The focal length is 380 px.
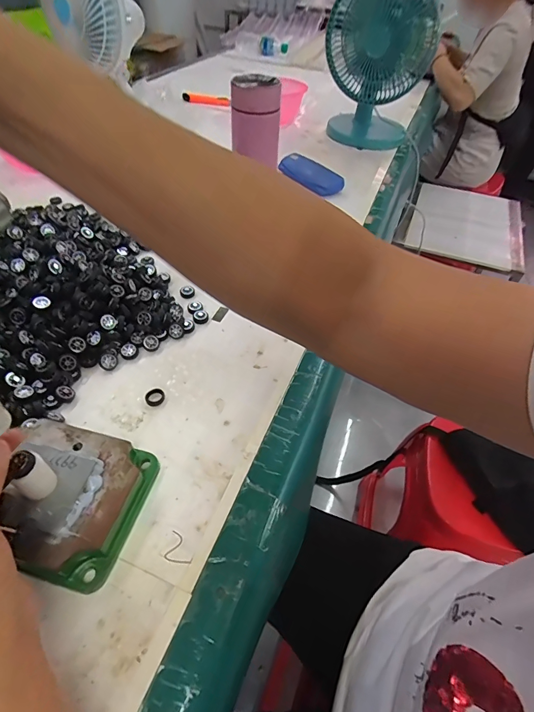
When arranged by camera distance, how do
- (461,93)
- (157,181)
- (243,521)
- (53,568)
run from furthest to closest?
1. (461,93)
2. (243,521)
3. (53,568)
4. (157,181)

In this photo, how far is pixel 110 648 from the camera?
273mm

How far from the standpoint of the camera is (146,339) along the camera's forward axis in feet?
1.485

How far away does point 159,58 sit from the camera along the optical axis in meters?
2.161

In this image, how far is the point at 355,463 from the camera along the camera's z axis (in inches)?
49.40

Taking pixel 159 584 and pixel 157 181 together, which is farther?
pixel 159 584

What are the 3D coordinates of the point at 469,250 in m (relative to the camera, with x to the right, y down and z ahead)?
(0.661, -0.343, 1.244)

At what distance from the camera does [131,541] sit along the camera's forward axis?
1.044 ft

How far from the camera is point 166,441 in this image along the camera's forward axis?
381 mm

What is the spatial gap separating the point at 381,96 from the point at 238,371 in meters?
0.807

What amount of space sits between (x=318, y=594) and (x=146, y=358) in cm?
36.5

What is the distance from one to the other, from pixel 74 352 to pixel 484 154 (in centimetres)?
177.3

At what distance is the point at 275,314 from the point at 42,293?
1.091 feet

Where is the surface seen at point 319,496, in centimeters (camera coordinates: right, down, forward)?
(16.0, 43.0, 117.1)

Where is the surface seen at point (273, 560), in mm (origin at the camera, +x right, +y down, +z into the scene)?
(5, 175, 327)

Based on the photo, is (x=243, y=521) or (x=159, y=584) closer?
(x=159, y=584)

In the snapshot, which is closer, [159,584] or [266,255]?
[266,255]

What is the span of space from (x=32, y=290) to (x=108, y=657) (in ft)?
1.210

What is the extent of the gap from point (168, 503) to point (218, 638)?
0.361 ft

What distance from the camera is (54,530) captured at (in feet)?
0.943

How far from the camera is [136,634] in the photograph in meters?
0.278

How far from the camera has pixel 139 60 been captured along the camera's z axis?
2115 millimetres

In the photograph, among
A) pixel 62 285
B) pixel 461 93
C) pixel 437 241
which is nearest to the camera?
pixel 62 285
